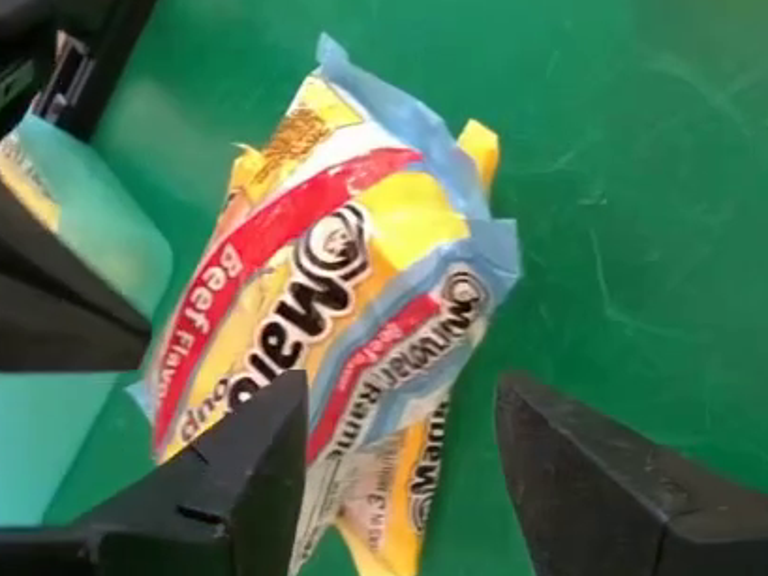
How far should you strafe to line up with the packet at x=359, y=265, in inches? Left 0.4 in
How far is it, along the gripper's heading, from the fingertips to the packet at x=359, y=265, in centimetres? Roughly 4.7 cm
